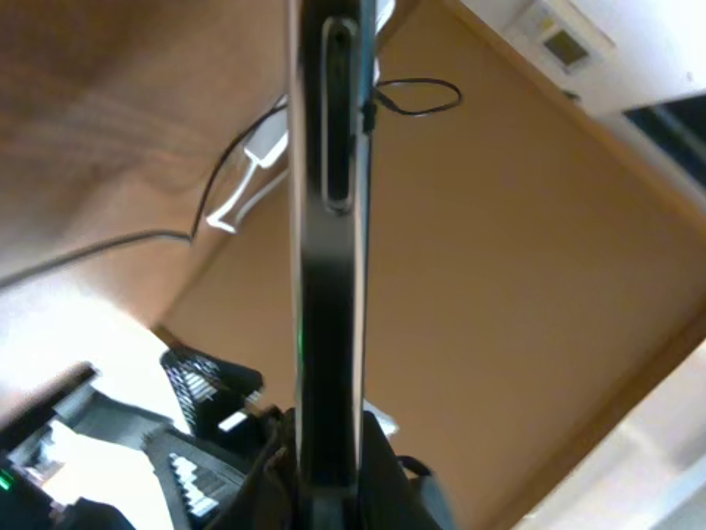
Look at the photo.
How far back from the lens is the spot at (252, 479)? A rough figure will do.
~6 cm
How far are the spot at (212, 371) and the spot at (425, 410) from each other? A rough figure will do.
~67 cm
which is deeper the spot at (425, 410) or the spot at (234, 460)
the spot at (425, 410)
